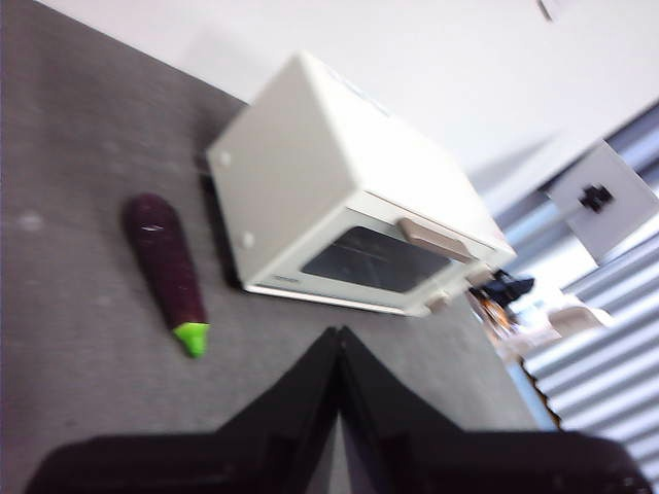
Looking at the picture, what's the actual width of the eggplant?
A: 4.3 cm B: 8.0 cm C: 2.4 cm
A

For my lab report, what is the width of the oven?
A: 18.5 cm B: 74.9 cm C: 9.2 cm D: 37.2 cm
D

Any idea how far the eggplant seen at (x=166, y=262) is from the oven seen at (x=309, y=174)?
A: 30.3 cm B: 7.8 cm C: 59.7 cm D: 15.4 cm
D

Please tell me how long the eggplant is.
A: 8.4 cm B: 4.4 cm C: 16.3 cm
C

